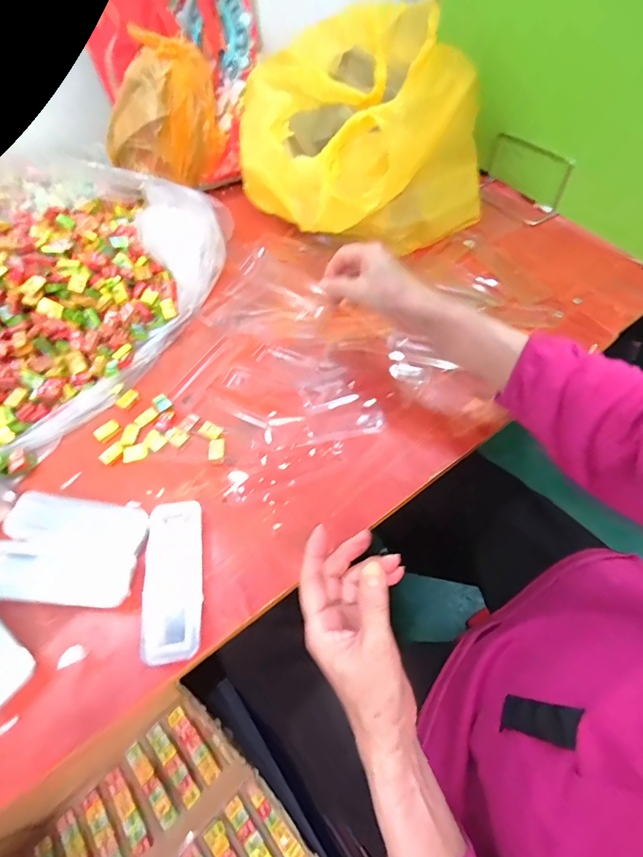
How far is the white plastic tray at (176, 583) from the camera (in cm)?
38.6
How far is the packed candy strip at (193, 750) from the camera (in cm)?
65.3
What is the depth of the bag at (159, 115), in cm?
69.4
